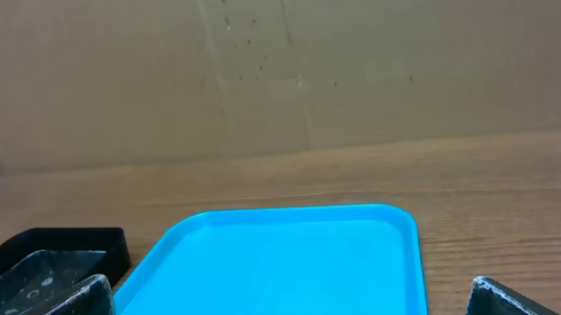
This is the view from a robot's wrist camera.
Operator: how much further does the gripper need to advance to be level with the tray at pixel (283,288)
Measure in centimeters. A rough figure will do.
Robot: 20 centimetres
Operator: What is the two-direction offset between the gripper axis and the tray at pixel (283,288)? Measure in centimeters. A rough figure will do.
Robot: left by 1 centimetre and down by 19 centimetres
